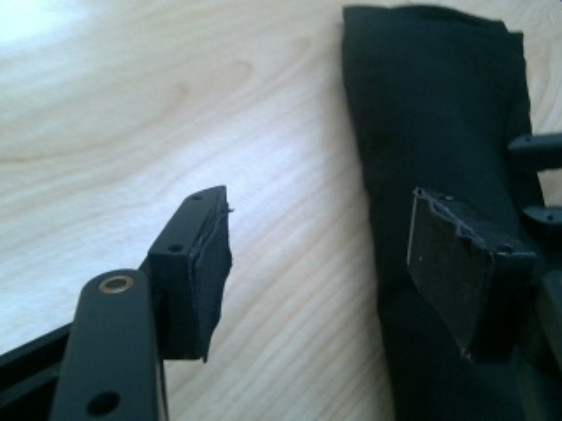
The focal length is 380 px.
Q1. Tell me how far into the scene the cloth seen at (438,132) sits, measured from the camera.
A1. 18.0 cm.

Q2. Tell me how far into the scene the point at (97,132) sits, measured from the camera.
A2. 17.3 cm.

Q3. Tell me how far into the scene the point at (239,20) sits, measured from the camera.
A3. 22.9 cm.

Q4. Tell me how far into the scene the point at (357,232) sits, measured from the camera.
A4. 19.8 cm.

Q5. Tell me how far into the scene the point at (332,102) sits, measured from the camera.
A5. 22.9 cm.

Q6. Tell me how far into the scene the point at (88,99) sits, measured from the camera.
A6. 17.8 cm.

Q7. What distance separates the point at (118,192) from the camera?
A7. 16.5 cm.

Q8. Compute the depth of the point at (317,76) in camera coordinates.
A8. 23.3 cm.

